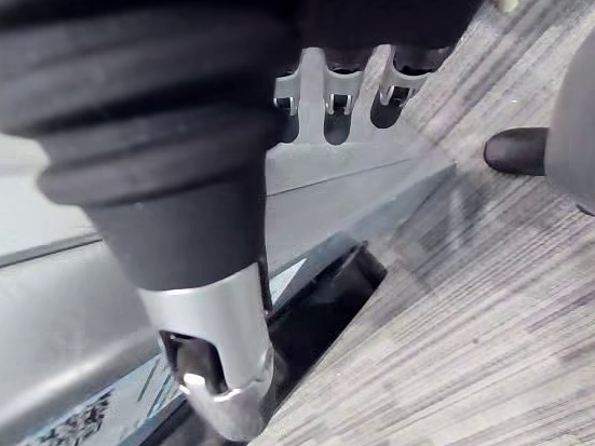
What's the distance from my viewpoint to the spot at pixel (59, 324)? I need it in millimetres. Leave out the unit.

83

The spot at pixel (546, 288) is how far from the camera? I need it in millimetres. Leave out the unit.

549

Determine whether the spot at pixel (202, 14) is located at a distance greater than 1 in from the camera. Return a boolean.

true

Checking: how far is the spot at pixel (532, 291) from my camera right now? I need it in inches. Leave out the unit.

22.0

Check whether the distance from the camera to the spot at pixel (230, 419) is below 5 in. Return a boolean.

true

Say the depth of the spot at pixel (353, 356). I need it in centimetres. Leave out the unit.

77.7

